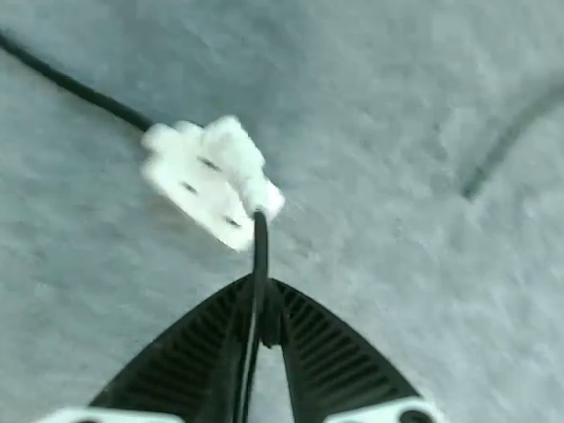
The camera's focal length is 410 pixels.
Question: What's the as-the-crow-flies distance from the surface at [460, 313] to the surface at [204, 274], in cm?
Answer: 11.7 cm

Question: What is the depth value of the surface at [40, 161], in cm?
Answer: 17.5 cm

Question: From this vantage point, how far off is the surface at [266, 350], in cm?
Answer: 18.6 cm

